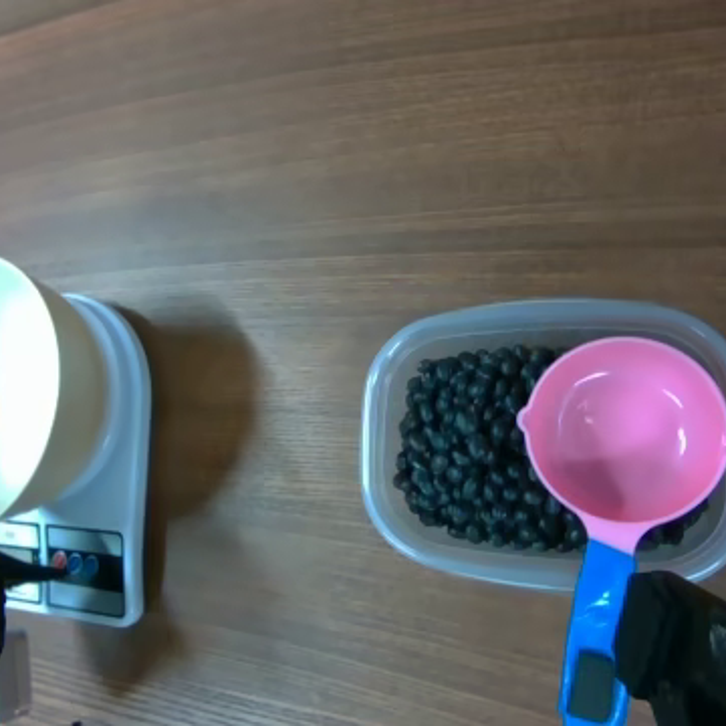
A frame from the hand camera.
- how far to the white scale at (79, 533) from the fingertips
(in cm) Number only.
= 38.0
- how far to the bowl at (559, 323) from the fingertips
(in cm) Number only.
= 22.4
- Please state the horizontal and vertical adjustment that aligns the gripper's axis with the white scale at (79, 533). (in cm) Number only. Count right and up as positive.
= [-16.2, -21.1]
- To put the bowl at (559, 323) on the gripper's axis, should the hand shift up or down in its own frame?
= down
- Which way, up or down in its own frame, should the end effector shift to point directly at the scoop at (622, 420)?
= down
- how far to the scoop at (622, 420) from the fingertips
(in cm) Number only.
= 22.3
